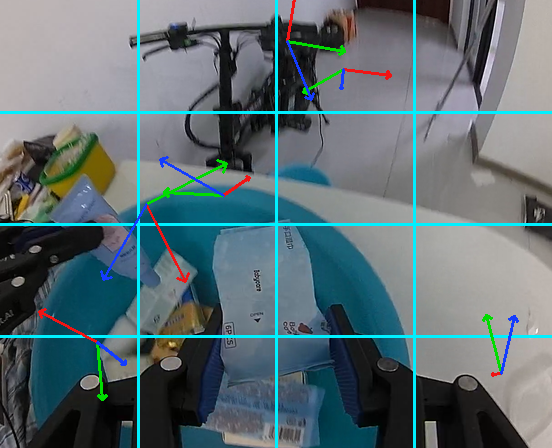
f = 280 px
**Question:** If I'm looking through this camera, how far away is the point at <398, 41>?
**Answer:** 212.6cm.

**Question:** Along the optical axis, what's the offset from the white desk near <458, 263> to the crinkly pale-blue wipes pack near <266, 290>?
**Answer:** -15.3cm.

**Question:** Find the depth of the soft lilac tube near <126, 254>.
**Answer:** 17.7cm.

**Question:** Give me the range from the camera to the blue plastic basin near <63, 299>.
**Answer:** 23.1cm.

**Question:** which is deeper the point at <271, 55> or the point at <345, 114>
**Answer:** The point at <345, 114>.

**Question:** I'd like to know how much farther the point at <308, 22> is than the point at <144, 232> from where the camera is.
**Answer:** 151.8cm.

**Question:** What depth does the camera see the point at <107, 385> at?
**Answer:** 6.4cm.

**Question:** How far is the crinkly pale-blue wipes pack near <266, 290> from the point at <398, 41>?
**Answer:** 297.3cm.

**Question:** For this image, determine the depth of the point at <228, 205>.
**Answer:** 25.5cm.

